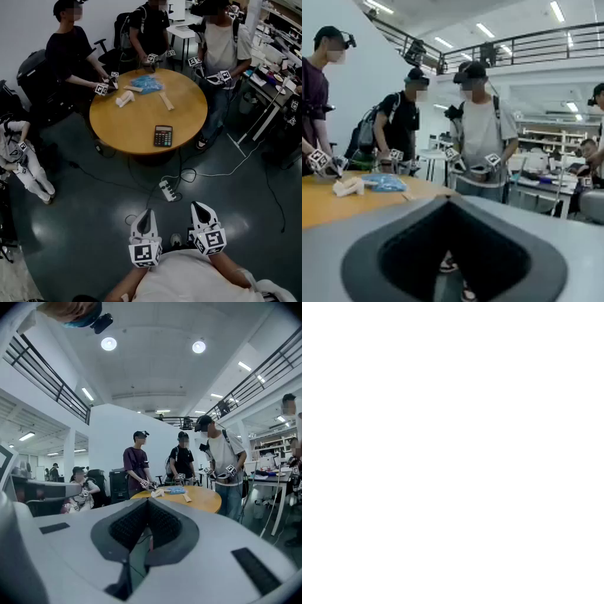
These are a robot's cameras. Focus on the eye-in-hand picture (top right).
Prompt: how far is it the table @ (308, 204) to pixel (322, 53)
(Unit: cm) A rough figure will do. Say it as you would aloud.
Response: eighty-five centimetres

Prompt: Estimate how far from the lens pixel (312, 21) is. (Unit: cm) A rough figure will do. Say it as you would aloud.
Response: one hundred sixty-five centimetres

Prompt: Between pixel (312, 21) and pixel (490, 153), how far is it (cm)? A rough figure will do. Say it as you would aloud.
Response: two hundred sixty-one centimetres

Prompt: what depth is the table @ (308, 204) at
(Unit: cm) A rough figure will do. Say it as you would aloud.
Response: sixty-seven centimetres

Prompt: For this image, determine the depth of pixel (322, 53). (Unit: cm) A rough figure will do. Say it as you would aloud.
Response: eighty-eight centimetres

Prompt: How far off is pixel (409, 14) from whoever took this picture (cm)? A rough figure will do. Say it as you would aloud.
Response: five hundred twenty-five centimetres

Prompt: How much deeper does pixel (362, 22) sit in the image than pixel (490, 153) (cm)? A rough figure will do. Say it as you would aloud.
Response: eighty-nine centimetres

